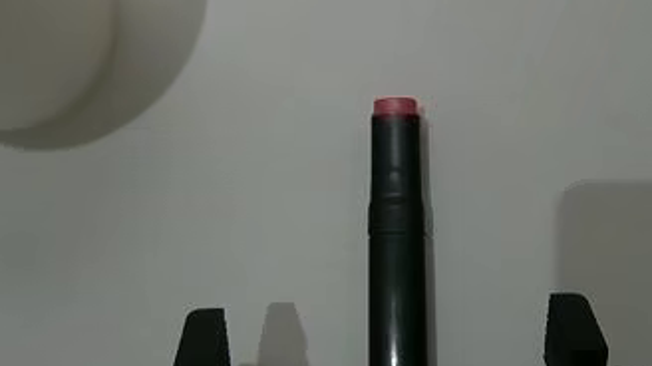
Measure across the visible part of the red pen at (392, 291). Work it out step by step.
Physical span ≈ 1.5 cm
Edge pixels: (367, 291), (427, 291)
Span in the image = 427 − 367 = 60 px
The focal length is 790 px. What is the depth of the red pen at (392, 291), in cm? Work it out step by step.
Depth = focal length × physical span ÷ span in the image = 790 × 1.5 ÷ 60 = 19.8 cm
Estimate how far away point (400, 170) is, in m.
0.20
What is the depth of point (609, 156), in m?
0.22
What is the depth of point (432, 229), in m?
0.22
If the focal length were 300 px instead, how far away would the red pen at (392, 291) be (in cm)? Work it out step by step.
Depth = focal length × physical span ÷ span in the image = 300 × 1.5 ÷ 60 = 7.5 cm
